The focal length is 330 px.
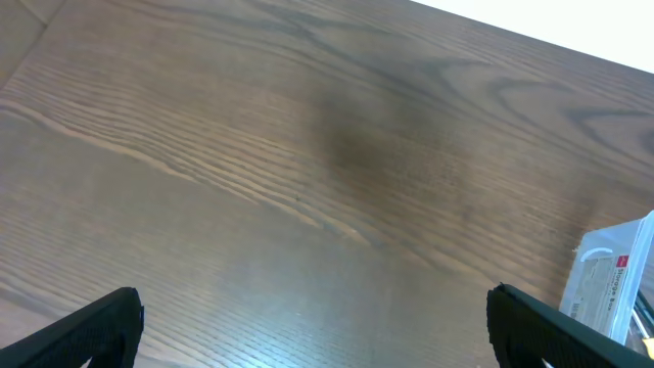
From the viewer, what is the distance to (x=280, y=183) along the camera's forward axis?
15.88 inches

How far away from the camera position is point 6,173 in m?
0.404

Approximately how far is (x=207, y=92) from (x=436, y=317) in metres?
0.393

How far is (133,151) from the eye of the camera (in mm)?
413

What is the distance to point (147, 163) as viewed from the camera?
1.342 feet

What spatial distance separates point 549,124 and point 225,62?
43.6 cm

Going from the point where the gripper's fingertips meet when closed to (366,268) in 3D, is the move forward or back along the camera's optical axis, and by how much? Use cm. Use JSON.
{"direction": "forward", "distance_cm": 28.2}

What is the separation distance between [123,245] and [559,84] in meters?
0.591

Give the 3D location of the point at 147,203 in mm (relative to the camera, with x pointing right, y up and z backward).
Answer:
(-217, -23, -395)

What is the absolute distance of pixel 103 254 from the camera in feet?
1.243

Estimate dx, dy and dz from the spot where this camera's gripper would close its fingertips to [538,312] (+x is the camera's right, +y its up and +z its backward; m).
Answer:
(0.044, 0.007, 0.027)

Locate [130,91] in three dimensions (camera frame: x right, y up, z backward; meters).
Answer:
(-0.263, 0.124, -0.436)

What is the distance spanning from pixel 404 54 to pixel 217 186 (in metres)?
0.304

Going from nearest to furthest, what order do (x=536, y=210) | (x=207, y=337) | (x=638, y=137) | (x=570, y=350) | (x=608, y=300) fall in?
(x=570, y=350) → (x=608, y=300) → (x=207, y=337) → (x=536, y=210) → (x=638, y=137)

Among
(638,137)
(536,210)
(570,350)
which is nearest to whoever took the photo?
(570,350)

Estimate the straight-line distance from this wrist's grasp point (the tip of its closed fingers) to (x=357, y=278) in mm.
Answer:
290

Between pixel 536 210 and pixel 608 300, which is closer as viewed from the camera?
pixel 608 300

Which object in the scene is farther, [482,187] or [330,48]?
[330,48]

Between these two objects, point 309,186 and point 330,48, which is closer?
point 309,186

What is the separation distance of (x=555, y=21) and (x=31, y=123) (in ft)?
2.273

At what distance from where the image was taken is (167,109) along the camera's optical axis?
16.88 inches

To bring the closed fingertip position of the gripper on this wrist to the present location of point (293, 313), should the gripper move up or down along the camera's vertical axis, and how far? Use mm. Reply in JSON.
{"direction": "down", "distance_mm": 107}

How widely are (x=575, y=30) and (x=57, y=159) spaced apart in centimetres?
68.4

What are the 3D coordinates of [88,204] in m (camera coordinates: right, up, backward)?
(-0.289, -0.024, -0.394)

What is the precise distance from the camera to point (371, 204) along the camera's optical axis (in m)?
0.397

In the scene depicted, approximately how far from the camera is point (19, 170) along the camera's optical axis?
0.405 m

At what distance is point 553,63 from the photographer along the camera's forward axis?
452mm
